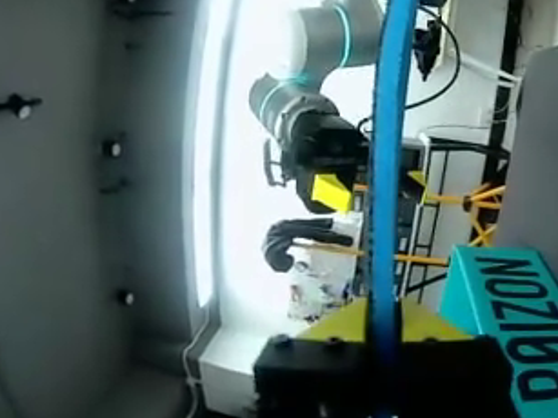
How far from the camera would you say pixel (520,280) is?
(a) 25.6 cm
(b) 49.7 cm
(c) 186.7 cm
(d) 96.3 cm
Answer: b
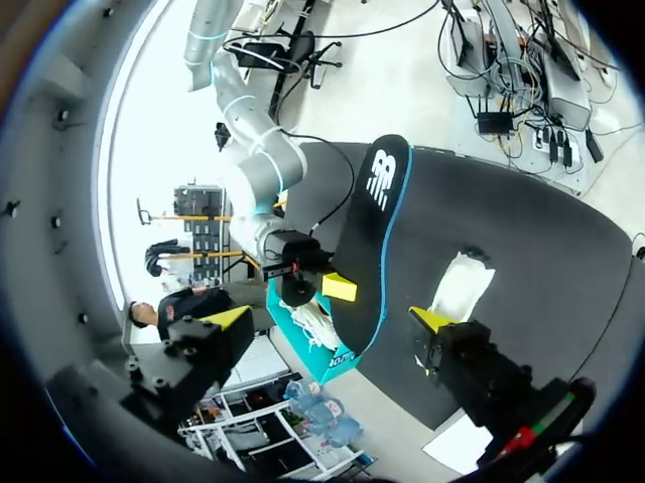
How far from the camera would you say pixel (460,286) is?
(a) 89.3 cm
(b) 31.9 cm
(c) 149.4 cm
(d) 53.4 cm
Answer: b
